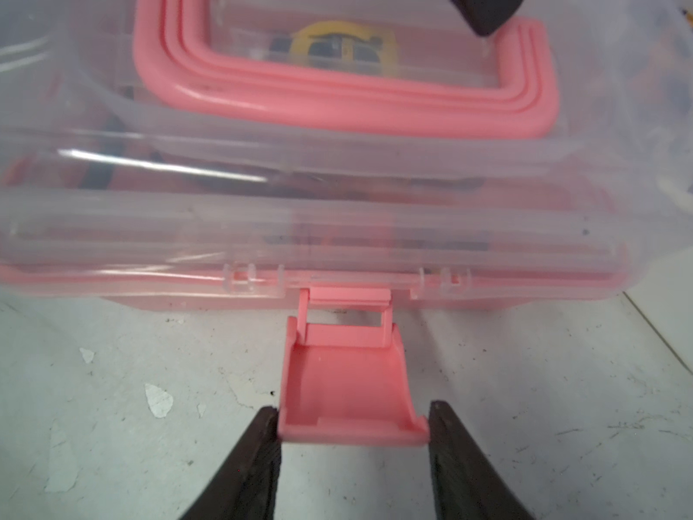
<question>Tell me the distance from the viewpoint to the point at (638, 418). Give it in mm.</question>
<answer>The point at (638, 418) sits about 186 millimetres away.</answer>
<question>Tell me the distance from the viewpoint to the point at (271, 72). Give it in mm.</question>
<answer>The point at (271, 72) sits about 73 millimetres away.</answer>
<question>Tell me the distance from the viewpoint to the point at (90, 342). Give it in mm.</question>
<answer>The point at (90, 342) sits about 161 millimetres away.</answer>
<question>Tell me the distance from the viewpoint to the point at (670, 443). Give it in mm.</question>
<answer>The point at (670, 443) sits about 184 millimetres away.</answer>
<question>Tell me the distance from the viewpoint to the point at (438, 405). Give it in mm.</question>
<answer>The point at (438, 405) sits about 90 millimetres away.</answer>
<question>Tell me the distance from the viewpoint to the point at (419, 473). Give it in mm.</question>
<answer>The point at (419, 473) sits about 160 millimetres away.</answer>
